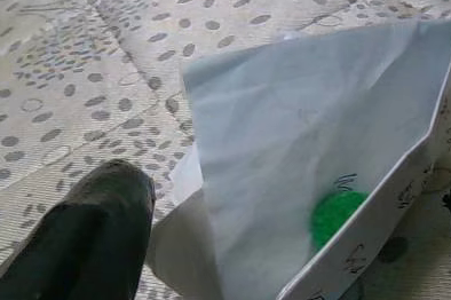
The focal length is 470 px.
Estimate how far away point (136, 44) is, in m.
0.20
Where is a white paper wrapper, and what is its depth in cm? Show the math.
Pixel: (302, 118)
Opposite edges: (197, 143), (420, 189)
Span in the image = sqrt((420 - 197)**2 + (189 - 143)**2) = 228 px
True span ~ 5.1 cm
Distance = focal length * true span / span in the image = 470 * 5.1 / 228 = 10.5 cm
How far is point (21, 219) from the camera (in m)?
0.14
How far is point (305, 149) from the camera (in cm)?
10.2
